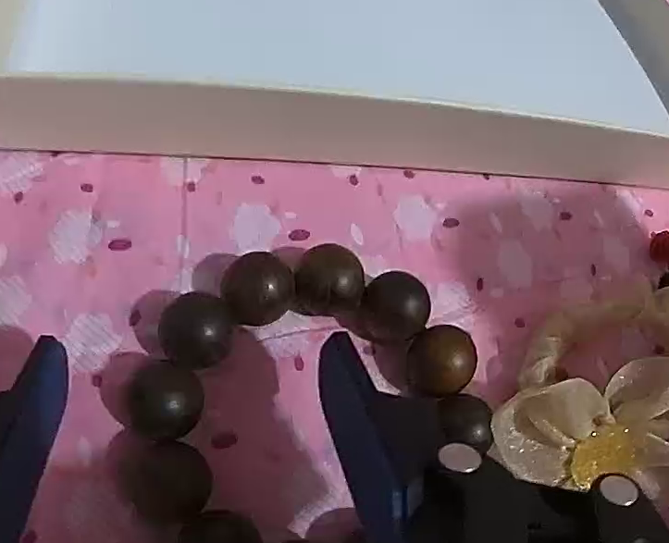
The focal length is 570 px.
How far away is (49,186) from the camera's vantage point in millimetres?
155

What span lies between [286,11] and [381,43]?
0.04 m

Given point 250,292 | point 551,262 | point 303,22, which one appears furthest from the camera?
point 303,22

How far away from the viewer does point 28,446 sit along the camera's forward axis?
0.08 meters

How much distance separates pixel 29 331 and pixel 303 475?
80 mm

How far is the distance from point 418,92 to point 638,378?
0.13 m

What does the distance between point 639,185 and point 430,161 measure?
0.11 m

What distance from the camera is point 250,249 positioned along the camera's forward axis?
16.4cm

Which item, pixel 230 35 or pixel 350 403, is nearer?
pixel 350 403

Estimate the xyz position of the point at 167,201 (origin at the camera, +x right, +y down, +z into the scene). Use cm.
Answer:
(-5.0, -2.1, 16.4)

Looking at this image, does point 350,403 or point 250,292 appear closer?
point 350,403

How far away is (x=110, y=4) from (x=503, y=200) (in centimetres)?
17.0

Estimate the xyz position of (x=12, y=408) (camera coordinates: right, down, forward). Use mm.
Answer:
(-50, 24, 80)

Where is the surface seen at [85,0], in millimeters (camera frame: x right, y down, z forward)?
(-97, -110, 197)

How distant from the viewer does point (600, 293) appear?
0.19 m

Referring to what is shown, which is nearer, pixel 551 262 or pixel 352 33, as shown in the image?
pixel 551 262

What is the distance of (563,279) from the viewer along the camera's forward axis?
0.19 m

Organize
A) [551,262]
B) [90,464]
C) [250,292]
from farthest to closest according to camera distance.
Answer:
[551,262]
[250,292]
[90,464]

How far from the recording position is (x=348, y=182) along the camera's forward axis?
185 millimetres

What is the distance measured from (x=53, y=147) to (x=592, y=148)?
18.9cm

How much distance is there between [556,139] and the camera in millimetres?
188

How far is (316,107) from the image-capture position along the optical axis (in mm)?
160

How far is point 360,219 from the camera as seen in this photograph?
17.9cm
